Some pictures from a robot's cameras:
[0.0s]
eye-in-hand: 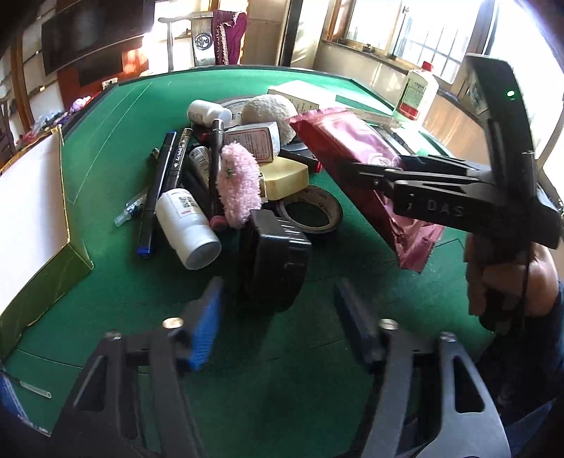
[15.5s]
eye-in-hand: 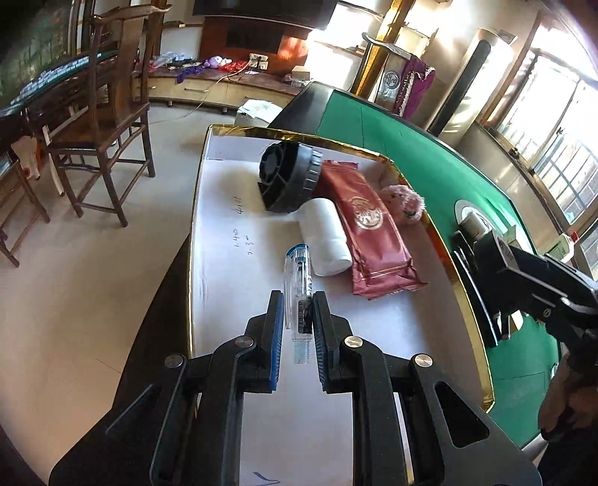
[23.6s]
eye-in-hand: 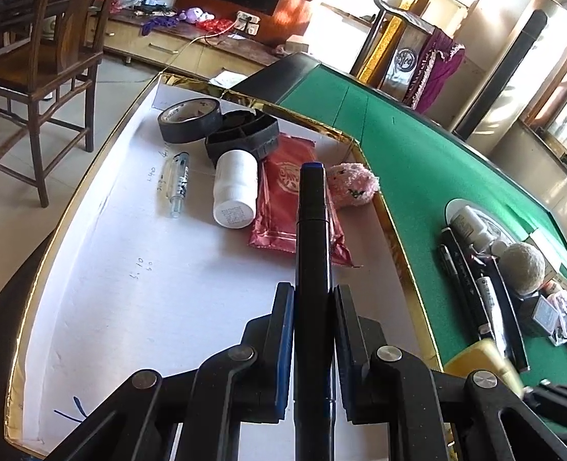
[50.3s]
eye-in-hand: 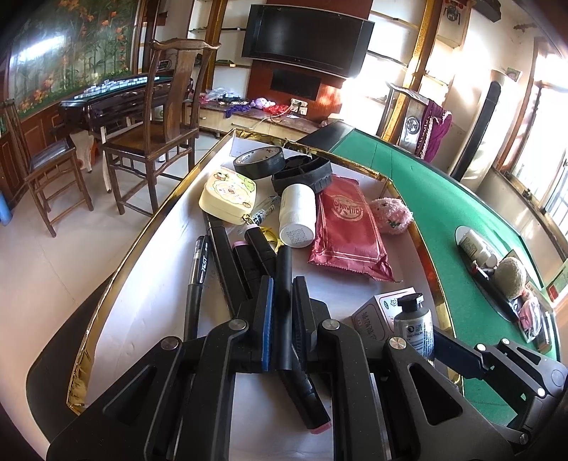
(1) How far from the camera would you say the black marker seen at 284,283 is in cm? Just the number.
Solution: 12.0
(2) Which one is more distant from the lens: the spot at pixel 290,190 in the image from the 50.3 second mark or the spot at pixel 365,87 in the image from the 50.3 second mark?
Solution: spot at pixel 365,87 in the image from the 50.3 second mark
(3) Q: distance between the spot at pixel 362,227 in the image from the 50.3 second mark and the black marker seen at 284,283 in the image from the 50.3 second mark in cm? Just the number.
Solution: 11.6
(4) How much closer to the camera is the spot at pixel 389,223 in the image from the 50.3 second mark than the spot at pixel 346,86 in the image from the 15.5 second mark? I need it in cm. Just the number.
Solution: 154.2
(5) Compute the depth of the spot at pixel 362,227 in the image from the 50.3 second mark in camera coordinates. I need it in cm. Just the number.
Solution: 20.1
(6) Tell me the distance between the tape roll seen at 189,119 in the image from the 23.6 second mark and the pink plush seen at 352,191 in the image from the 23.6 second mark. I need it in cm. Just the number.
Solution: 16.1
